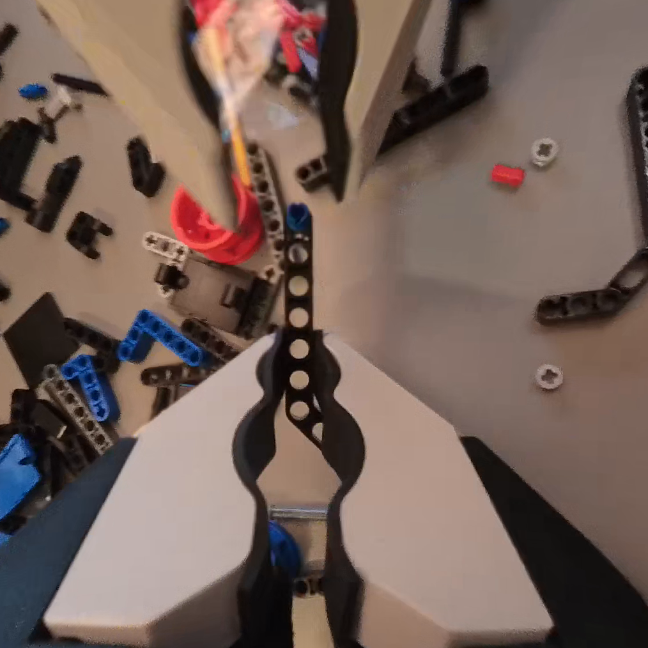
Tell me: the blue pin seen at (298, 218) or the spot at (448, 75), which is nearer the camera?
The blue pin seen at (298, 218).

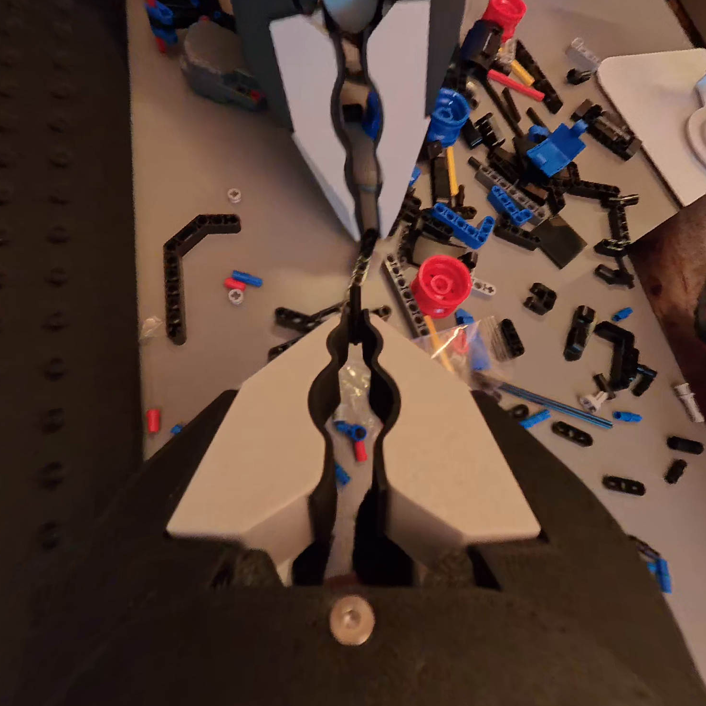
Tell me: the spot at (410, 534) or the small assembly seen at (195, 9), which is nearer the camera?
The spot at (410, 534).

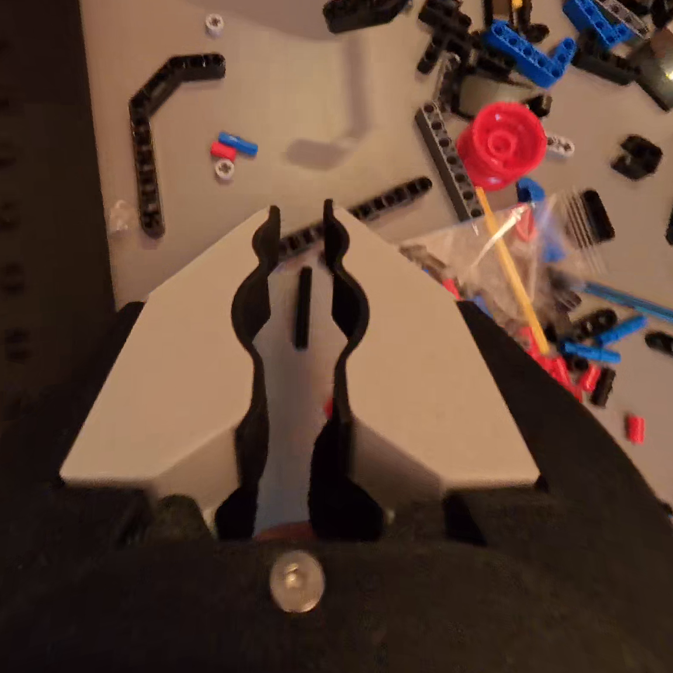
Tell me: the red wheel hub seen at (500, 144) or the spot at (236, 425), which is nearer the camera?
The spot at (236, 425).

